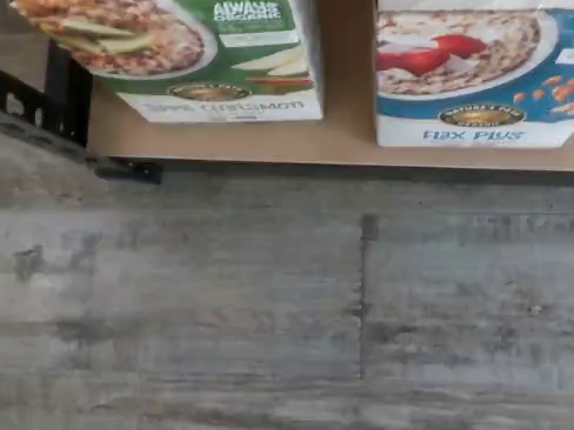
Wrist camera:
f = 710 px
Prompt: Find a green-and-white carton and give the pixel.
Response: x=173, y=21

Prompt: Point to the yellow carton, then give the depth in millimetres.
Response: No yellow carton in view

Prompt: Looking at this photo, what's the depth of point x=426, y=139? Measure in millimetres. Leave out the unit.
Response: 455

